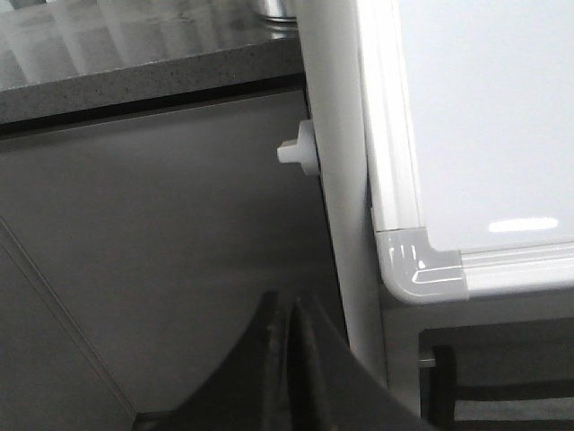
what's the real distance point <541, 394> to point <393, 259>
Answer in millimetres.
They're about 175 mm apart.

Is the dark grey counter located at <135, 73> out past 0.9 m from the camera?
no

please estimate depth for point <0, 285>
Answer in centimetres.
67.7 cm, roughly.

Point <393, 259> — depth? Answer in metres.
The camera is 0.184 m from point <393, 259>.

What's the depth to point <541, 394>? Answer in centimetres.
Maybe 27.7 cm.

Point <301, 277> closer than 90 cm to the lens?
yes

